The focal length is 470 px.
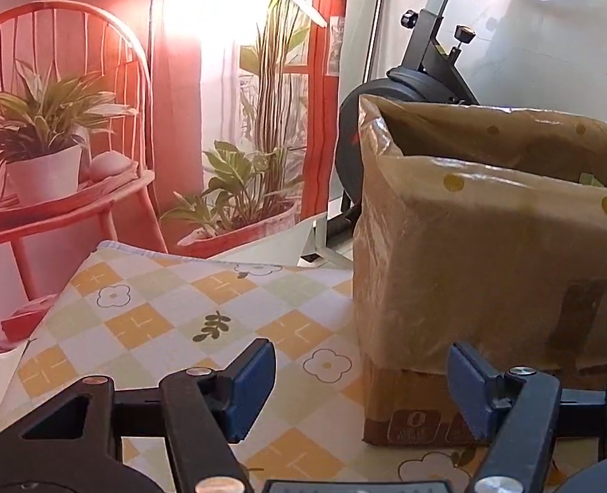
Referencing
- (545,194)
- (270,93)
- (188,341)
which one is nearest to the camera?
(545,194)

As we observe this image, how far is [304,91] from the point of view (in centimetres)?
105.5

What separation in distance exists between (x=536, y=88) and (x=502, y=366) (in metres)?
1.261

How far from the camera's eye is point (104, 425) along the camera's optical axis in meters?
0.079

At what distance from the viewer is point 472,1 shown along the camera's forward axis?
1.301m

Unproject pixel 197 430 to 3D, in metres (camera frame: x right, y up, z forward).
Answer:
(-0.019, -0.032, 0.078)

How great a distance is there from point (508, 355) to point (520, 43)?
4.261 ft

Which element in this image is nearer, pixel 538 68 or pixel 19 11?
pixel 19 11

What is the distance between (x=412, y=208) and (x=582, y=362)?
170mm

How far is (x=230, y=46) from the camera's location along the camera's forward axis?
87.1 centimetres

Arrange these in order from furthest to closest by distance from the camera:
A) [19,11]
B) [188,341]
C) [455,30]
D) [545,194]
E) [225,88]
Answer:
[455,30] → [225,88] → [19,11] → [188,341] → [545,194]

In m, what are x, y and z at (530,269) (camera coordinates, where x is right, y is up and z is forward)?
(0.126, -0.013, 0.242)

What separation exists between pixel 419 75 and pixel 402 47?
1.115ft

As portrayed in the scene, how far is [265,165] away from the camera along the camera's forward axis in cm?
107.7

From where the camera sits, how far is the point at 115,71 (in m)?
0.726

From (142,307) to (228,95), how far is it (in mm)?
578

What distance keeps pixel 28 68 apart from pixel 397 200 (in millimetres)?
661

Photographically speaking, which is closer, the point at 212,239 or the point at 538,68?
the point at 212,239

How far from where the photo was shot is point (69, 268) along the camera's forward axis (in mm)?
817

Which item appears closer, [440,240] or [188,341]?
[440,240]

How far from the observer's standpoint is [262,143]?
104.6 cm

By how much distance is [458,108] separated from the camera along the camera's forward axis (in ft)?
1.287

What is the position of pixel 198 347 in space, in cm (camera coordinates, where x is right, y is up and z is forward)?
(-10.1, -9.6, 43.7)
